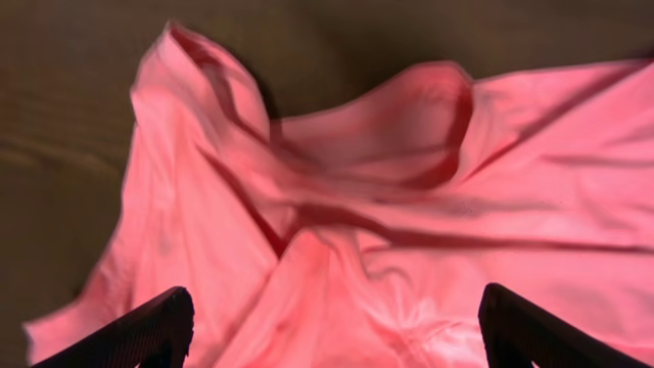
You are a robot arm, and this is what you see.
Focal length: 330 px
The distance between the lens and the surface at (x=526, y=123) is 27 centimetres.
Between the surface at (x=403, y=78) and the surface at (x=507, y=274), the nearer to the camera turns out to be the surface at (x=507, y=274).
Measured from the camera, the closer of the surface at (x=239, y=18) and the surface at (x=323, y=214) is the surface at (x=323, y=214).
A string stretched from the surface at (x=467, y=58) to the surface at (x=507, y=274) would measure 18 centimetres.
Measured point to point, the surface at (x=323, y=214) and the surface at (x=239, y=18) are 18 centimetres apart.
